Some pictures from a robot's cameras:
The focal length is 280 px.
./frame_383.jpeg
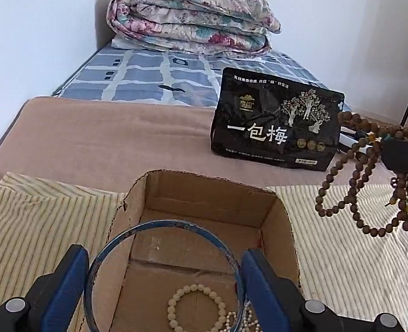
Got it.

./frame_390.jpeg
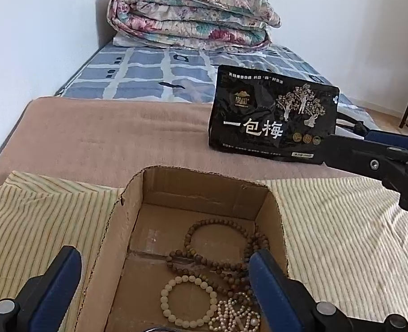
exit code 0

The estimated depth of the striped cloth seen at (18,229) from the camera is 285 mm.
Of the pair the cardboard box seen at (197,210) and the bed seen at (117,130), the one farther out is the bed.
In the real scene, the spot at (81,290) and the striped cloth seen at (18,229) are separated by 125 mm, point to point.
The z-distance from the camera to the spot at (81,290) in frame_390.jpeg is 243 mm.
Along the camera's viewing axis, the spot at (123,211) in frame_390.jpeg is 289 mm out.
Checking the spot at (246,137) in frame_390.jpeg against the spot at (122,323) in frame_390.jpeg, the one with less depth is the spot at (122,323) in frame_390.jpeg.
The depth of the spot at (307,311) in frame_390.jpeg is 73 mm.
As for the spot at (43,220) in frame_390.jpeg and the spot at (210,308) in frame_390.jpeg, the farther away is the spot at (43,220) in frame_390.jpeg.
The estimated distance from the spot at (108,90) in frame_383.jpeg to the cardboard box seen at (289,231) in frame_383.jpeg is 582 mm.
